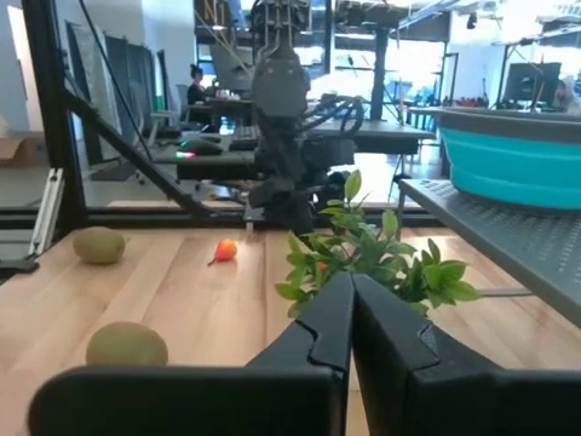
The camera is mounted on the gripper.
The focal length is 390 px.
Out of point (x=529, y=294) and point (x=242, y=189), closest to the camera is point (x=529, y=294).
The distance from point (x=194, y=245) to point (x=73, y=251) is 18 cm.
The camera is separated from point (x=194, y=245) by 65 cm.
Relative to the camera, point (x=73, y=251) sits at a depth of 62 cm.
Point (x=212, y=323) is at a depth of 44 cm.
The camera sees point (x=65, y=66) at a depth of 66 cm.
The estimated distance from point (x=212, y=323) to point (x=529, y=294) is 41 cm.
Point (x=64, y=348) appears at a camera distance of 40 cm.
